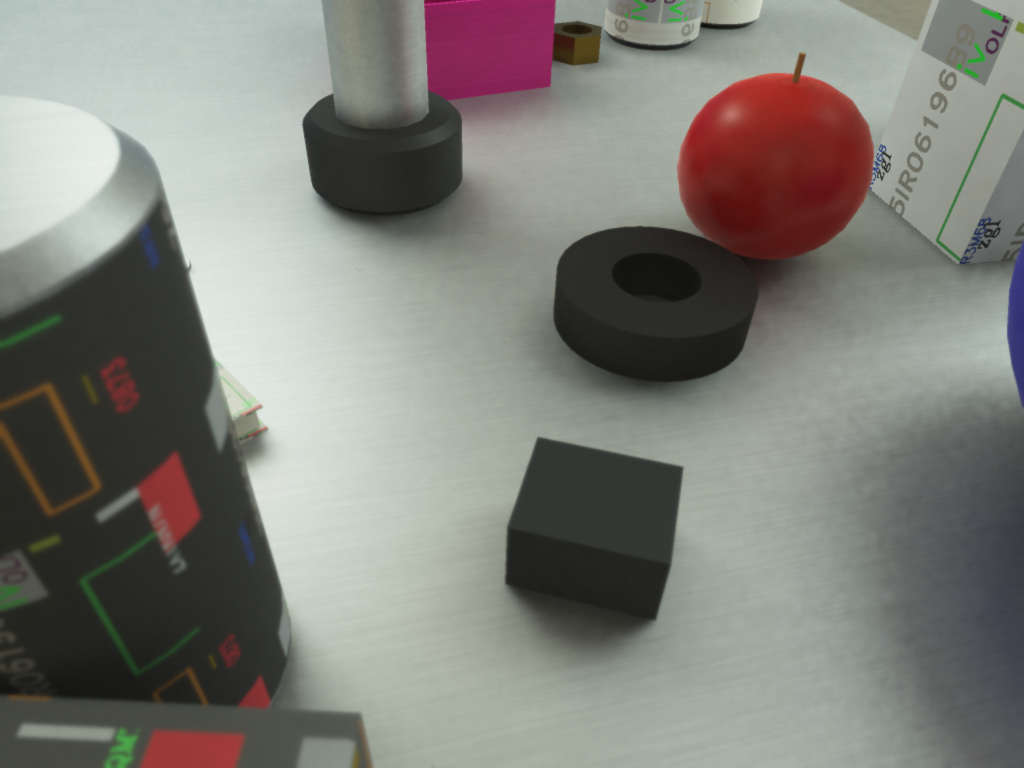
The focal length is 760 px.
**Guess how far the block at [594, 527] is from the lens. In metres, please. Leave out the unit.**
0.182

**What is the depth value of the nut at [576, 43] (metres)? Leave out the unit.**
0.484

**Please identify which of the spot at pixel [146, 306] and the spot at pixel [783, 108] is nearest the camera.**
spot at pixel [146, 306]

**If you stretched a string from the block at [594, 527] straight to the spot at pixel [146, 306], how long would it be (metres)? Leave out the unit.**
0.114

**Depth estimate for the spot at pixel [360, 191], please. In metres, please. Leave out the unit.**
0.328

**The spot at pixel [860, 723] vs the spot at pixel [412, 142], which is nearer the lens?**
spot at pixel [860, 723]

